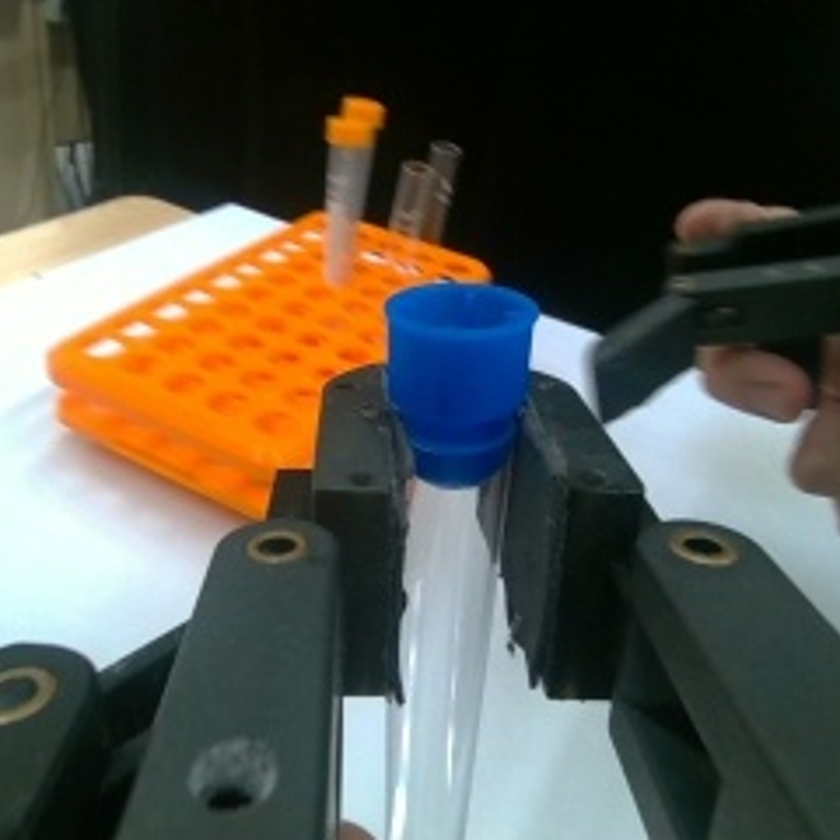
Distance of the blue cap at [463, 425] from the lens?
93 millimetres.
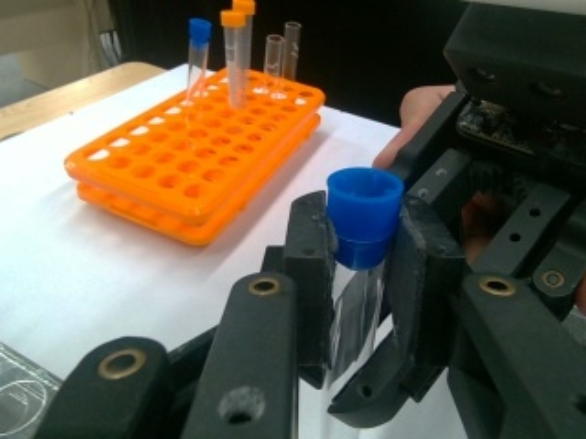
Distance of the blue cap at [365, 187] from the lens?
99 millimetres.
